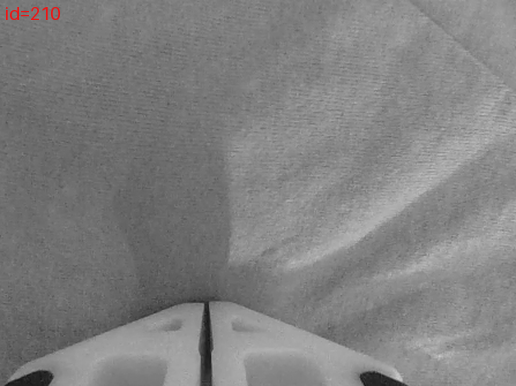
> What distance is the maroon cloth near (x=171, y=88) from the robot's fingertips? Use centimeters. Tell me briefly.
My estimate: 4.9 cm.
